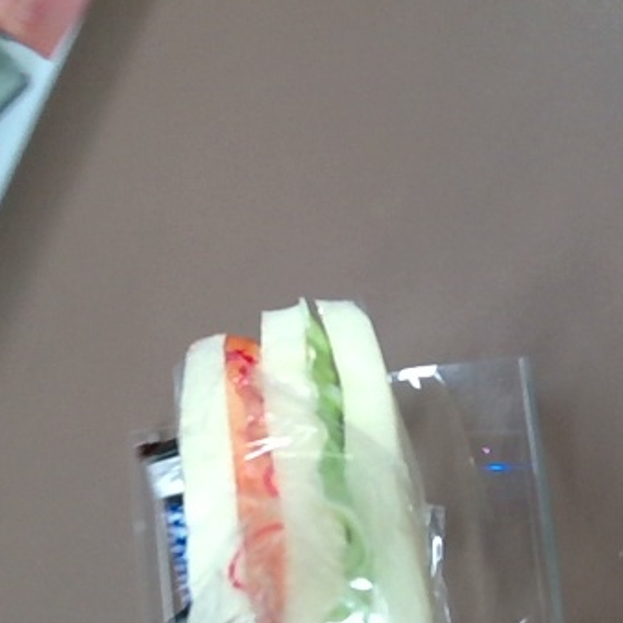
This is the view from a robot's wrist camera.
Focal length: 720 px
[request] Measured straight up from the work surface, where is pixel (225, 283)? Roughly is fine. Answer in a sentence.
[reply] Its height is 0mm.
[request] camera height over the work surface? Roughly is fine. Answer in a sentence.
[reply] The camera is at 424mm.
